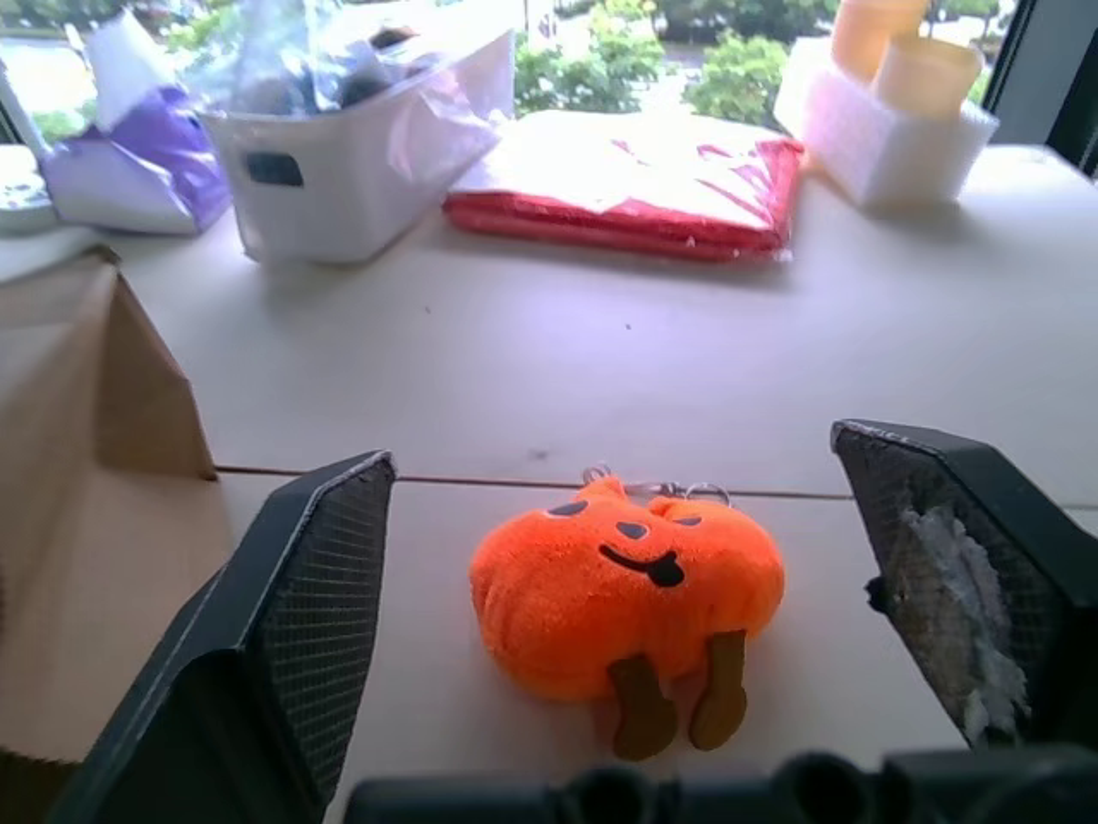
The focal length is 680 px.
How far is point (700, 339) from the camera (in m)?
0.348
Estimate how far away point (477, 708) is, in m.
0.199
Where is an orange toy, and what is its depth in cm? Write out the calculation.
Position in the image: (608, 596)
Endpoints: (472, 566), (742, 652)
Span in pixels = √((742 - 472)² + (652 - 566)²) = 283 px
Actual span ≈ 8.1 cm
Distance = focal length × actual span / span in pixels = 680 × 8.1 / 283 = 19.5 cm
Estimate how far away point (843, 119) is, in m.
0.479
